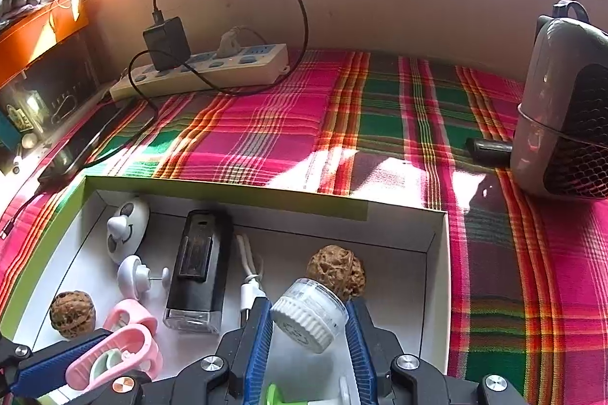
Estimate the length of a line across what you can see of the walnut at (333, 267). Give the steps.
True size ≈ 2.8 cm
Opposite edges: (314, 254), (365, 288)
Size in the image = √((365 − 314)² + (288 − 254)²) = 61 px
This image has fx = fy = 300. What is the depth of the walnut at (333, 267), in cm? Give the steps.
Distance = focal length × true size / size in the image = 300 × 2.8 / 61 = 13.8 cm
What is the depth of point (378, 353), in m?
0.082
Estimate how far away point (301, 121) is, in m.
0.241
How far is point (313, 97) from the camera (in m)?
0.268
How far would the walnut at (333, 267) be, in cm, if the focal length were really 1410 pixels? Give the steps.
Distance = focal length × true size / size in the image = 1410 × 2.8 / 61 = 64.7 cm
